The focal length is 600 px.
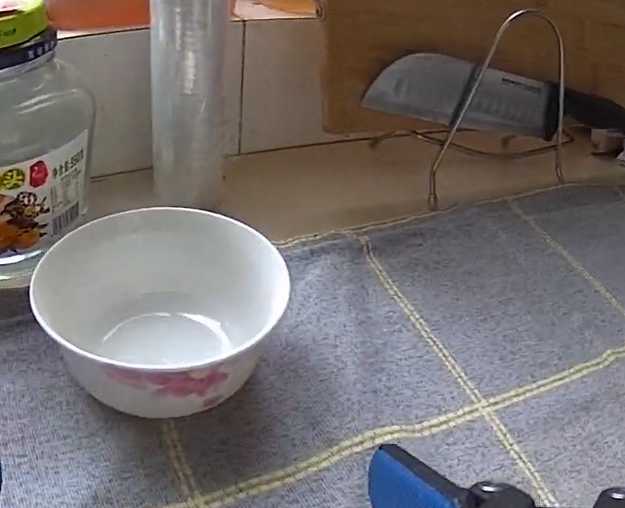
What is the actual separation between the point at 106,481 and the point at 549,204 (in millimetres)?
392

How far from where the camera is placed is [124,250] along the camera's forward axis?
275 millimetres

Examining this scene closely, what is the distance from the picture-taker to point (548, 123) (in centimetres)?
45.2

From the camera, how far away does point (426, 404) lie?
0.901 feet

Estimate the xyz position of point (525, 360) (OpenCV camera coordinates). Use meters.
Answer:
(0.118, 0.055, 0.309)

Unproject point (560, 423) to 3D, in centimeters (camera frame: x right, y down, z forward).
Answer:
(12.9, 8.0, 27.6)

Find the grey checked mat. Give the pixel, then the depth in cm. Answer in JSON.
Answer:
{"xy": [432, 381], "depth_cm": 28.8}

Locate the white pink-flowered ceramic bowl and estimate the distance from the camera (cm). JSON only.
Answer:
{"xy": [161, 310], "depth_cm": 28.5}

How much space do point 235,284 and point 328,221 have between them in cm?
13.0

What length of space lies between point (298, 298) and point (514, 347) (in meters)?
0.12

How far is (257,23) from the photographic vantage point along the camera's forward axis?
40.5cm

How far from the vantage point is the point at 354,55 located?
0.37m

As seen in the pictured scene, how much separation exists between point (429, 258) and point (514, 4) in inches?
8.58

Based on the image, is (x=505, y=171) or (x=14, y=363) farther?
(x=505, y=171)

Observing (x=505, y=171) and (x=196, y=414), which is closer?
(x=196, y=414)

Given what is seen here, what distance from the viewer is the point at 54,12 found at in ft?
1.14

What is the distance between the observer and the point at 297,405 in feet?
0.85

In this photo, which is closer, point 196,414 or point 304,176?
point 196,414

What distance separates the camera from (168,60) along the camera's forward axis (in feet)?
1.07
